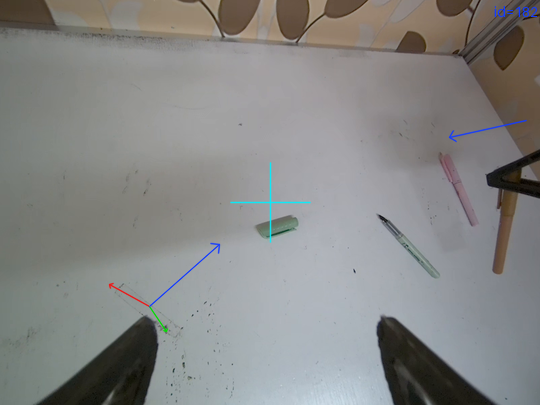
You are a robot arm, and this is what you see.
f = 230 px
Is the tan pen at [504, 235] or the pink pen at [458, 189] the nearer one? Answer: the tan pen
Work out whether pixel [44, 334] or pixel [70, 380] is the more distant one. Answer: pixel [44, 334]
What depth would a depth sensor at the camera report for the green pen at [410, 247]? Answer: approximately 361 millimeters
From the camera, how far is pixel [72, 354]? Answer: approximately 230 millimeters
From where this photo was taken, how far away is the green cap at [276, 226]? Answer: approximately 317 millimeters
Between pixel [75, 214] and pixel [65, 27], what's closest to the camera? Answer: pixel [75, 214]
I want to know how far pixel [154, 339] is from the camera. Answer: approximately 93 millimeters
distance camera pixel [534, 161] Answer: approximately 252 millimeters
